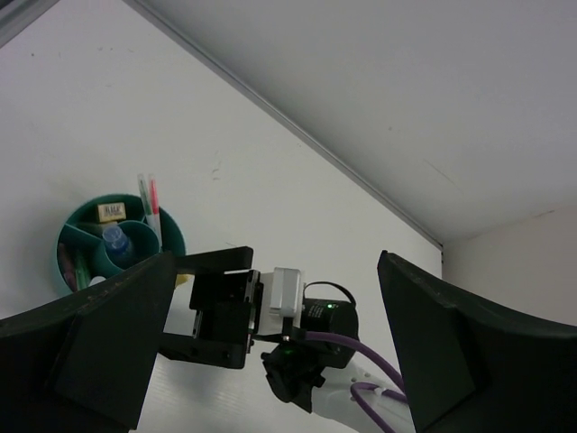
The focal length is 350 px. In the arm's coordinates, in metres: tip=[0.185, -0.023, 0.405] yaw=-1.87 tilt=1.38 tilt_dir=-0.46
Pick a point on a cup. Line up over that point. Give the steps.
Cup: at (178, 242)
Going straight down, the gripper lands at: (78, 344)
Gap right in the picture ≈ 0.076 m
Gap up in the picture ≈ 0.128 m
Picture right, in the arm's axes = (cos(yaw), sin(yaw)) = (cos(-1.87), sin(-1.87)) = (-0.295, -0.956)
Picture up, in the arm's axes = (-sin(yaw), cos(yaw)) = (0.956, -0.295)
Move = gap right × picture right + gap up × picture up = 0.076 × (-0.295, -0.956) + 0.128 × (0.956, -0.295) = (0.100, -0.110) m
Goal = tip + move = (0.185, -0.023) + (0.100, -0.110) = (0.285, -0.133) m
Length of the move = √(0.100² + (-0.110)²) = 0.149 m
Already lined up (within 0.02 m)? 0.149 ≥ 0.02, so no
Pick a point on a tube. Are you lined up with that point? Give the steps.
Tube: at (115, 239)
Going straight down, the gripper lands at: (78, 344)
Gap right in the picture ≈ -0.012 m, after correcting for the viewing angle (in raw pixels, the point is right of the landing spot)
Gap up in the picture ≈ 0.090 m
Picture right, in the arm's axes = (cos(yaw), sin(yaw)) = (cos(-1.87), sin(-1.87)) = (-0.295, -0.956)
Picture up, in the arm's axes = (-sin(yaw), cos(yaw)) = (0.956, -0.295)
Move = gap right × picture right + gap up × picture up = -0.012 × (-0.295, -0.956) + 0.090 × (0.956, -0.295) = (0.090, -0.015) m
Goal = tip + move = (0.185, -0.023) + (0.090, -0.015) = (0.275, -0.038) m
Length of the move = √(0.090² + (-0.015)²) = 0.091 m
Lined up (within 0.02 m)? 0.091 ≥ 0.02, so no
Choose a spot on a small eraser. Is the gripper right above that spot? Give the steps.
Small eraser: at (111, 212)
Going straight down, the gripper lands at: (78, 344)
Gap right in the picture ≈ -0.011 m, after correcting for the viewing angle (in raw pixels, the point is right of the landing spot)
Gap up in the picture ≈ 0.150 m
Picture right, in the arm's axes = (cos(yaw), sin(yaw)) = (cos(-1.87), sin(-1.87)) = (-0.295, -0.956)
Picture up, in the arm's axes = (-sin(yaw), cos(yaw)) = (0.956, -0.295)
Move = gap right × picture right + gap up × picture up = -0.011 × (-0.295, -0.956) + 0.150 × (0.956, -0.295) = (0.147, -0.034) m
Goal = tip + move = (0.185, -0.023) + (0.147, -0.034) = (0.332, -0.057) m
Length of the move = √(0.147² + (-0.034)²) = 0.151 m
Lined up (within 0.02 m)? 0.151 ≥ 0.02, so no
